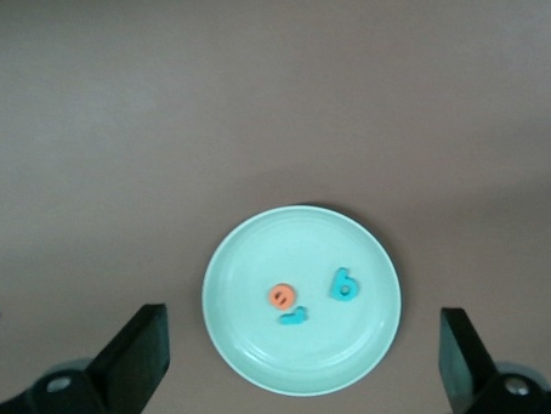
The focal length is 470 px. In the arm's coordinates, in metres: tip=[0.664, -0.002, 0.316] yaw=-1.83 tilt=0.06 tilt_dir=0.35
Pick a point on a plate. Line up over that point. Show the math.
Plate: pixel (302, 290)
Going straight down, the gripper lands at: (337, 185)
Error right in the picture ≈ -0.037 m
Error up in the picture ≈ -0.110 m
Picture right, in the arm's axes = (cos(yaw), sin(yaw)) = (cos(-1.83), sin(-1.83)) = (-0.256, -0.967)
Picture up, in the arm's axes = (-sin(yaw), cos(yaw)) = (0.967, -0.256)
Move = error right × picture right + error up × picture up = -0.037 × (-0.256, -0.967) + (-0.110) × (0.967, -0.256) = (-0.097, 0.064) m
Goal = tip + move = (0.664, -0.002) + (-0.097, 0.064) = (0.567, 0.062) m
Length of the move = √((-0.097)² + 0.064²) = 0.116 m
Lined up before the move (within 0.02 m)? 0.116 ≥ 0.02, so no
